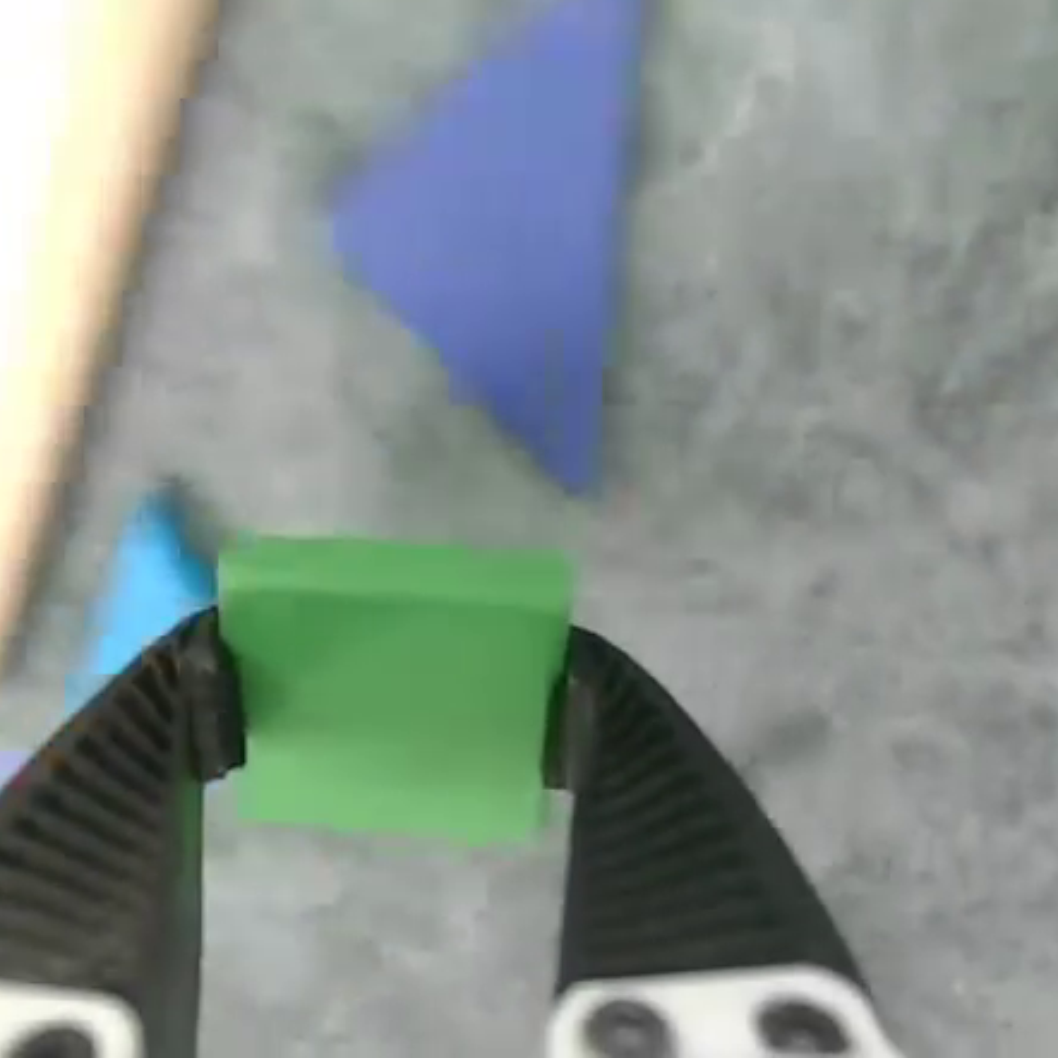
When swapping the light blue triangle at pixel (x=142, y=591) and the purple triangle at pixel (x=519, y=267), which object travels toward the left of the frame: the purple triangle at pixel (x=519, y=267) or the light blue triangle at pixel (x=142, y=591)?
the purple triangle
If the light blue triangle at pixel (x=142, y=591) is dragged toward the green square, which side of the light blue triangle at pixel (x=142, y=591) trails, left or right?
left
